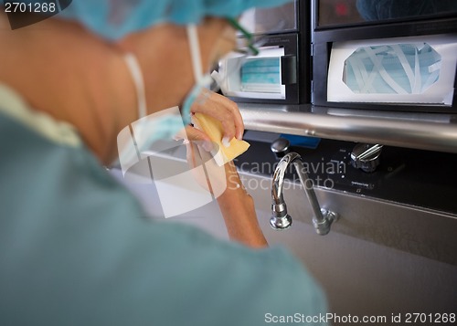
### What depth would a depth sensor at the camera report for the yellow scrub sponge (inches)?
Around 23.5 in.

